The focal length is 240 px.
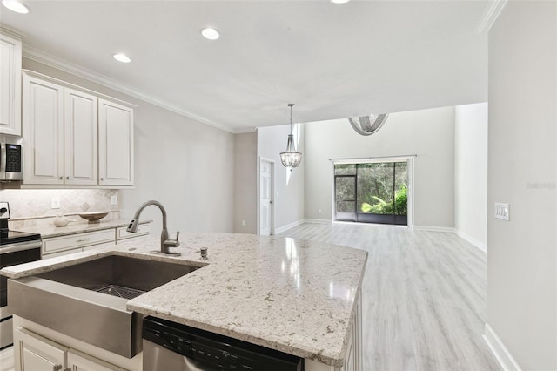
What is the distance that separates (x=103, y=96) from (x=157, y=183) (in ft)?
4.83

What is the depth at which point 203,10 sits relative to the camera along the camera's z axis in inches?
77.2

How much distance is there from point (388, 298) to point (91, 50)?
4.31m

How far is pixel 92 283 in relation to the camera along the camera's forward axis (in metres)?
1.52

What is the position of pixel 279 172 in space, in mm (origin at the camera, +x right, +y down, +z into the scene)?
(39, -375, 7266)

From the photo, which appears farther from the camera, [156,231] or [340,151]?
[340,151]

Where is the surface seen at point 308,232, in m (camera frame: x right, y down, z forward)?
(0.88, 1.38, 7.14)

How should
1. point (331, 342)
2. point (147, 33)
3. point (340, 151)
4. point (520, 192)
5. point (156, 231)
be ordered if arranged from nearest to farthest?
point (331, 342), point (520, 192), point (147, 33), point (156, 231), point (340, 151)

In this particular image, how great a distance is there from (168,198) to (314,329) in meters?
3.93

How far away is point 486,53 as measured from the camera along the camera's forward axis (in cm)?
256

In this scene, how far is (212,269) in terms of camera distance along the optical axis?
4.08ft

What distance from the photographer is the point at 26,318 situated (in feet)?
3.68

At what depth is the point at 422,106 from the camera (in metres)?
4.21

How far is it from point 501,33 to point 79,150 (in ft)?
13.0

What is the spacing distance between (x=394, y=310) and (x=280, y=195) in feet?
16.0

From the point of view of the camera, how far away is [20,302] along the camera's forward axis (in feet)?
3.74

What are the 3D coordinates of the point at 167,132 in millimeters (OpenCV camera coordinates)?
(-1873, -889, 4133)

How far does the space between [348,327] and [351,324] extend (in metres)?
0.04

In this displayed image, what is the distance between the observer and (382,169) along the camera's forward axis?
9000 mm

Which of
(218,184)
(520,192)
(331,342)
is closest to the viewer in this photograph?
(331,342)

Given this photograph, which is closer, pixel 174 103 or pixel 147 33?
pixel 147 33

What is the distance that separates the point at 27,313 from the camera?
3.66ft
